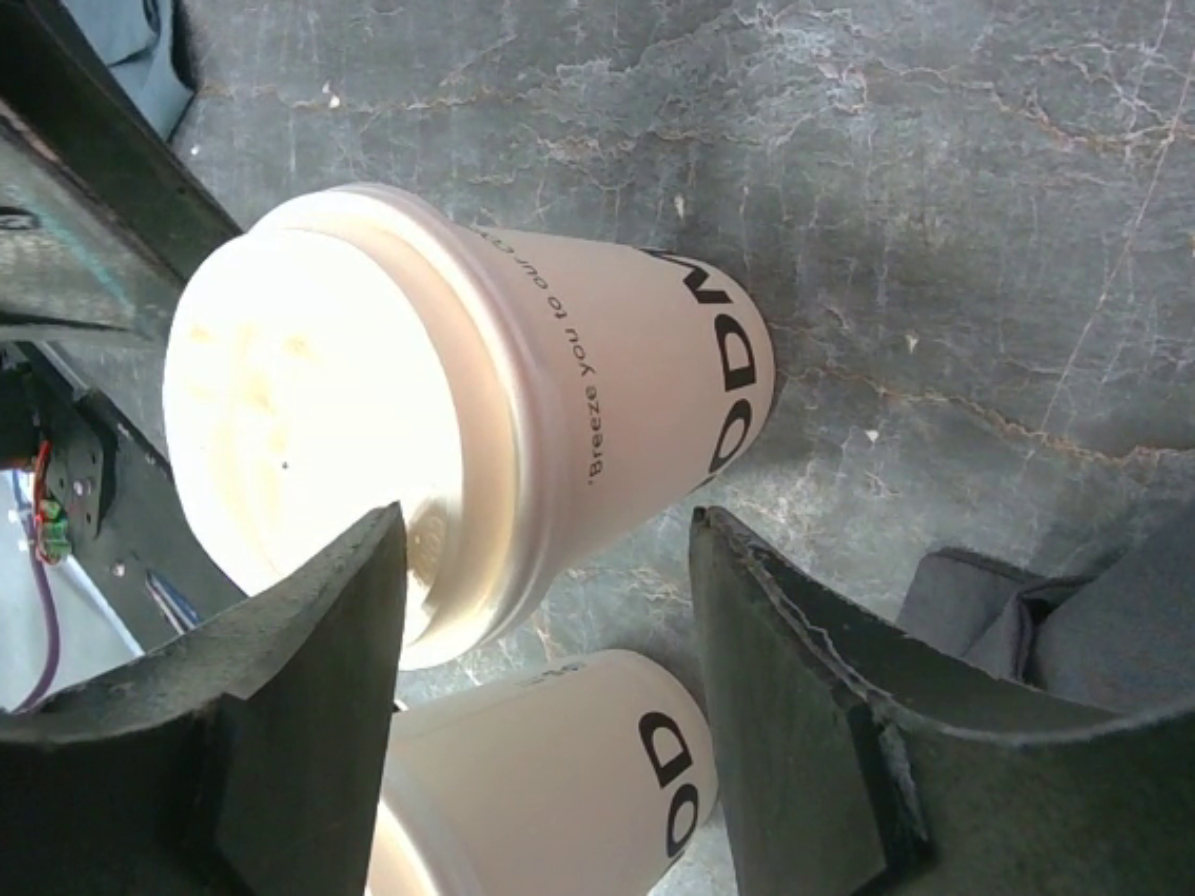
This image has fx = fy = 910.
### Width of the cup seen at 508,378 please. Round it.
11 cm

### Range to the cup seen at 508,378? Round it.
Close to 14 cm.

